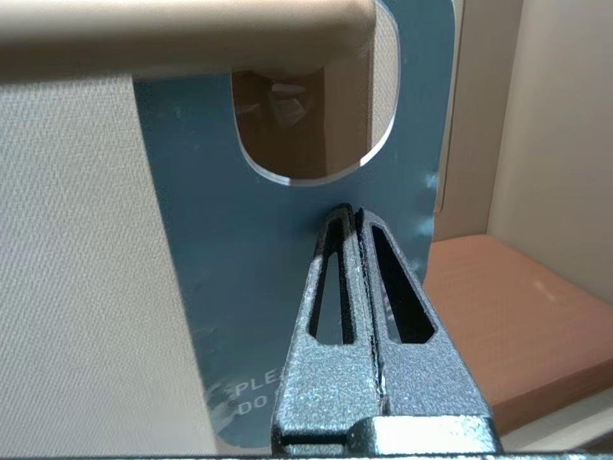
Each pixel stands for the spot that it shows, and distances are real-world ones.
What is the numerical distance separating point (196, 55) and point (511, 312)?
2.629 ft

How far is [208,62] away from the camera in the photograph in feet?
0.271

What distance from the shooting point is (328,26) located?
0.288 feet

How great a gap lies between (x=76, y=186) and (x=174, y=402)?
110 millimetres

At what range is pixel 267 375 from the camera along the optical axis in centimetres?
14.6

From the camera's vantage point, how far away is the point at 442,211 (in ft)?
3.237

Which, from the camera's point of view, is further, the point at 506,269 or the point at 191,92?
the point at 506,269

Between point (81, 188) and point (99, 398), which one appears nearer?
point (81, 188)

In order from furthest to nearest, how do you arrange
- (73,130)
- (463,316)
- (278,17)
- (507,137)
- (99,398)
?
(507,137)
(463,316)
(99,398)
(73,130)
(278,17)

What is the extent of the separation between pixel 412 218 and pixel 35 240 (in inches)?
5.25

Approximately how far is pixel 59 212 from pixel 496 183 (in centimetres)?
101.6

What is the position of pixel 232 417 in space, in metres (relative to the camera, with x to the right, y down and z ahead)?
(-0.026, 0.067, 0.149)

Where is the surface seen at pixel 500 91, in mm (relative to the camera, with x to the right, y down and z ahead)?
(419, -299, 898)

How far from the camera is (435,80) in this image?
12.3 centimetres

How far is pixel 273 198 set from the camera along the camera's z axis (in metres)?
0.119

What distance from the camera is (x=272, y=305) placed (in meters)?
0.133

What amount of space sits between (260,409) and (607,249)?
84.4 centimetres

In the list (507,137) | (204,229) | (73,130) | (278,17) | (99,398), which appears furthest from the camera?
(507,137)

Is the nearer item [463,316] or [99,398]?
[99,398]

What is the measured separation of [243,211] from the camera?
11.7cm

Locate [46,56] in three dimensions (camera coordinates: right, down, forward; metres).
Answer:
(-0.041, -0.027, 0.067)

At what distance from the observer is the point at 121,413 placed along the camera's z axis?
18.9 centimetres

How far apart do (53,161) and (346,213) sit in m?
0.102
